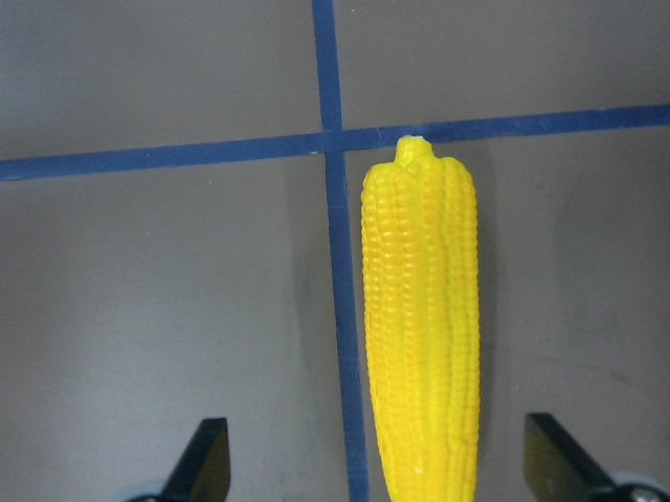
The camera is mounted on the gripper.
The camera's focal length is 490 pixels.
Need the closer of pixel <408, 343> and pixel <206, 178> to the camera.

pixel <408, 343>

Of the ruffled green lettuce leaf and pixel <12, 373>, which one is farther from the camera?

not in this picture

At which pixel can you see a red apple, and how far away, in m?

no red apple visible

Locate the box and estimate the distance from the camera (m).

no box visible

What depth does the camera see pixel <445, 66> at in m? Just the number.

0.231

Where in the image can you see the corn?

<419, 313>

